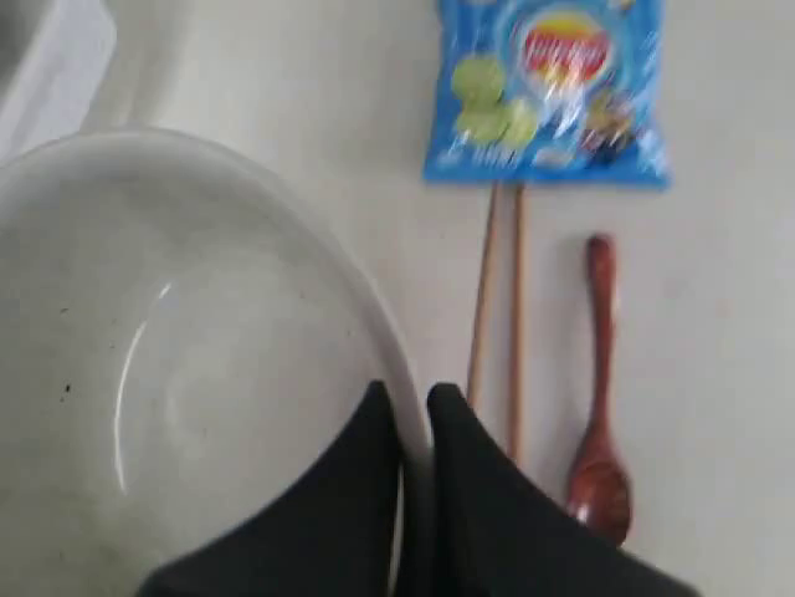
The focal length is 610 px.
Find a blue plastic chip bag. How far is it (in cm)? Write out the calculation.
Pixel: (547, 87)
Edges: (436, 94), (655, 94)
Size in the image = 655 - 436 = 219 px
Physical size ~ 10.9 cm
Depth = focal length * physical size / size in the image = 610 * 10.9 / 219 = 30.4 cm
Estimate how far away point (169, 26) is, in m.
0.297
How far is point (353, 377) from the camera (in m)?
0.156
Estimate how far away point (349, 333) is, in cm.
15.6
